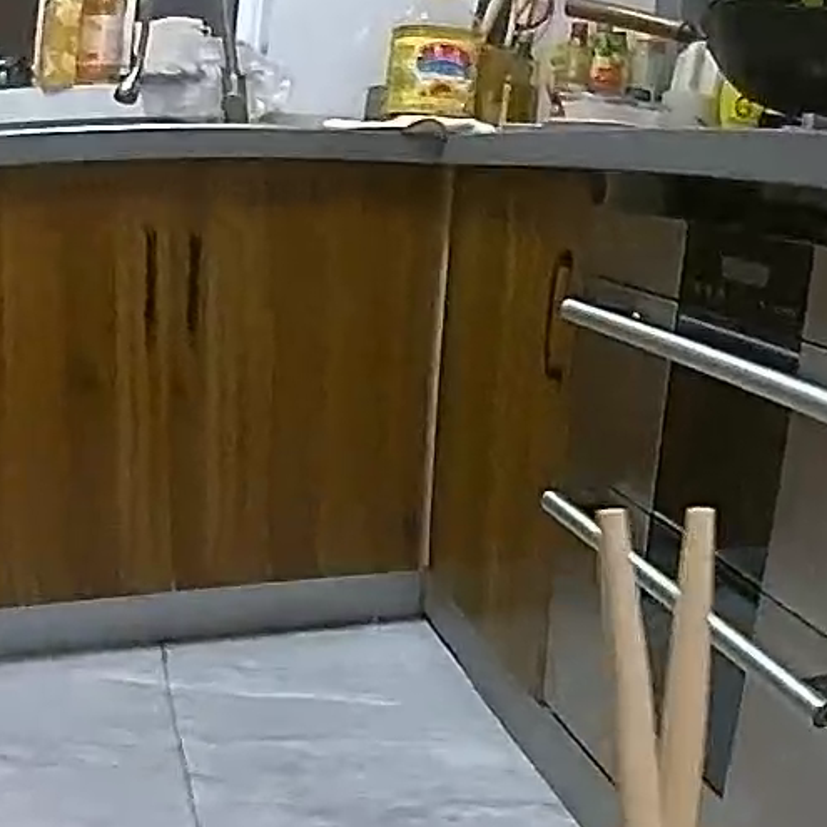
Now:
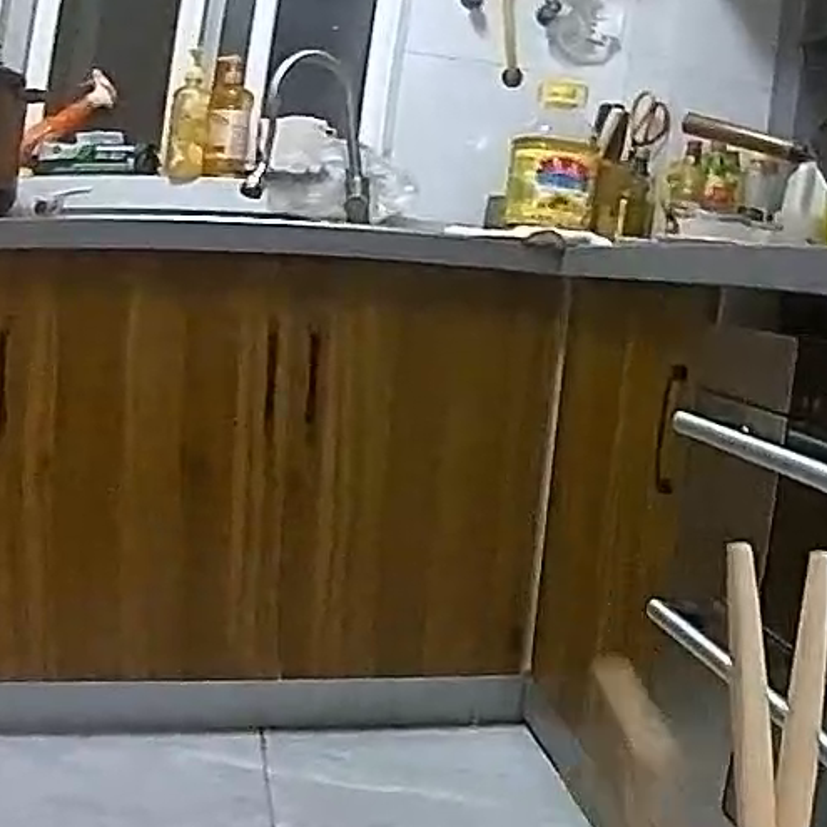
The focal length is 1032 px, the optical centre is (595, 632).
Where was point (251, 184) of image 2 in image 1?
[125, 89]
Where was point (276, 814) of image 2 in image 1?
[181, 730]
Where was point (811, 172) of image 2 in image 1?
[699, 52]
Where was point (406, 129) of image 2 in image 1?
[284, 23]
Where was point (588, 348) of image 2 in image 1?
[472, 237]
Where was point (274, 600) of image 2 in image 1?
[166, 511]
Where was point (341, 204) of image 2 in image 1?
[218, 104]
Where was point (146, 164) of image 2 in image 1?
[18, 77]
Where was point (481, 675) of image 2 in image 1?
[379, 572]
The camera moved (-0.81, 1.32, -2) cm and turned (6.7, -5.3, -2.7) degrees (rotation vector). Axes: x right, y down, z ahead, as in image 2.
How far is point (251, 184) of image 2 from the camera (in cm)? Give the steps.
In image 1: (125, 89)
Lens distortion: too large to triangulate
Depth ≈ 155.7 cm
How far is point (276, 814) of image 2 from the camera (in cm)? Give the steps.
In image 1: (181, 730)
Lens distortion: too large to triangulate
Depth ≈ 136.4 cm
